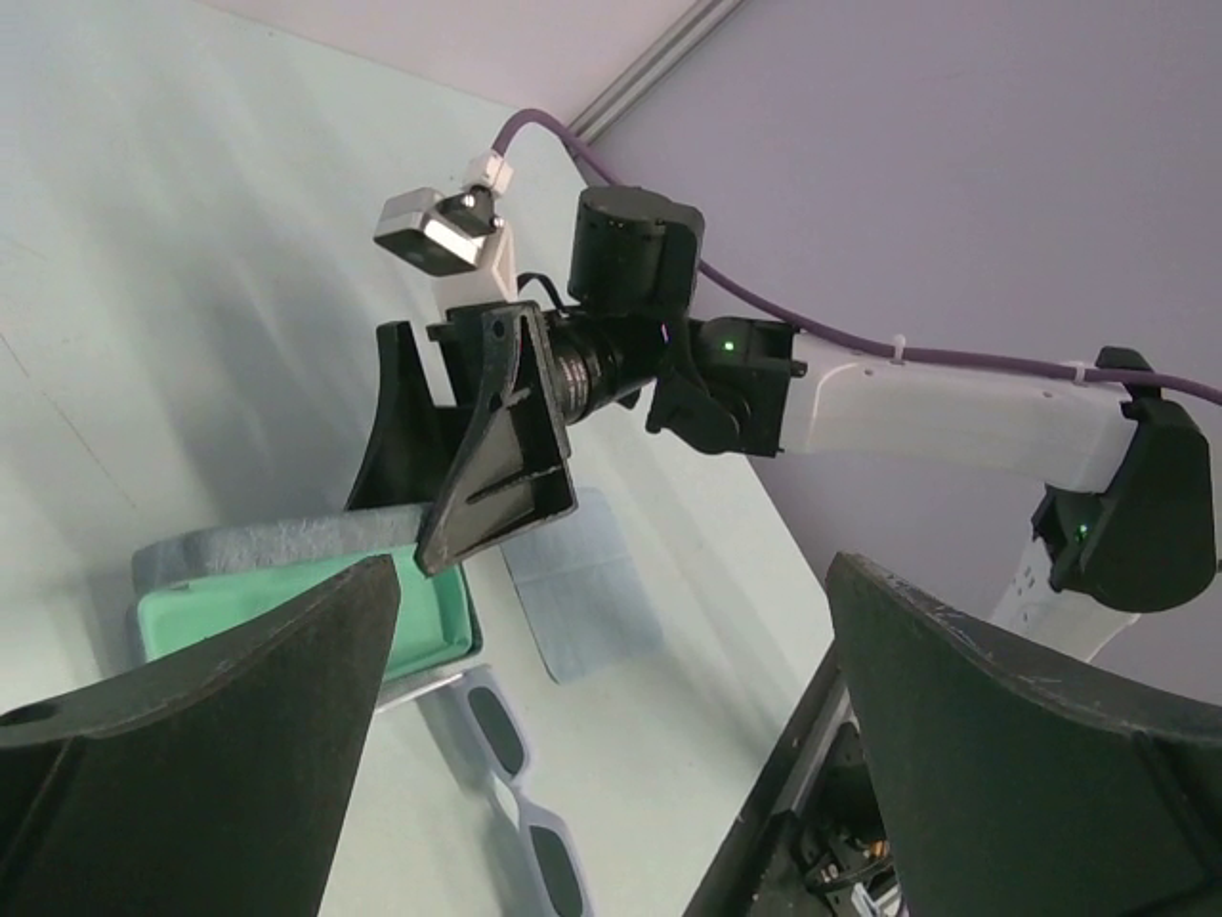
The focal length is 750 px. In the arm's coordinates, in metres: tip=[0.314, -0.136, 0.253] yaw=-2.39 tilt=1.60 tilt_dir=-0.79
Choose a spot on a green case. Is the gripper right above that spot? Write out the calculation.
Green case: at (188, 612)
Spot straight below the gripper: (147, 817)
Error right in the picture ~ -0.016 m, ignoring height (the point only appears right of the landing spot because of the viewpoint)
Error up in the picture ~ 0.079 m
Picture right, in the arm's axes = (cos(yaw), sin(yaw)) = (cos(-2.39), sin(-2.39)) = (-0.731, -0.683)
Picture up, in the arm's axes = (-sin(yaw), cos(yaw)) = (0.683, -0.731)
Move = error right * picture right + error up * picture up = -0.016 * (-0.731, -0.683) + 0.079 * (0.683, -0.731) = (0.066, -0.047) m
New position = tip + move = (0.314, -0.136) + (0.066, -0.047) = (0.380, -0.183) m
Length of the move = sqrt(0.066**2 + (-0.047)**2) = 0.081 m
Lined up (within 0.02 m)? 0.081 >= 0.02, so no
